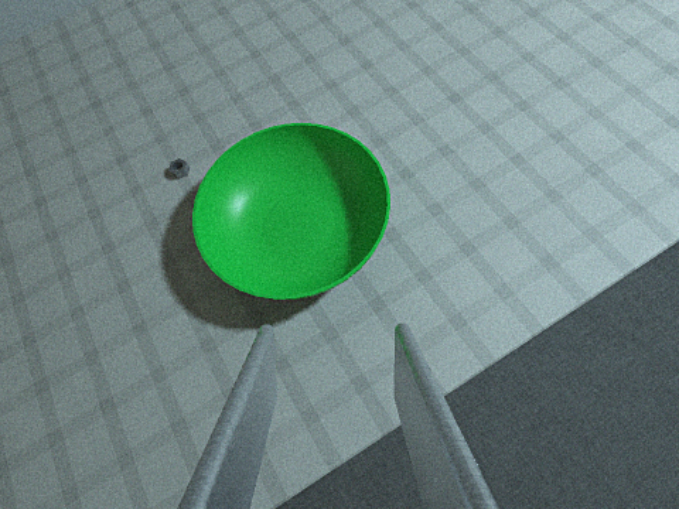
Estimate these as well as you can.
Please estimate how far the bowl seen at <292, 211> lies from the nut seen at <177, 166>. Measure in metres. Approximately 0.15 m.
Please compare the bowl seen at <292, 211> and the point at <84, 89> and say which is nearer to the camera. It looks like the bowl seen at <292, 211> is nearer.
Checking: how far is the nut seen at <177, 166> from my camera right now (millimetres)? 482 mm from the camera.
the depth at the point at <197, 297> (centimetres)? Approximately 42 cm.
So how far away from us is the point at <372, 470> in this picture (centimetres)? 97 cm.
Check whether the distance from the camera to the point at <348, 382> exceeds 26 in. No
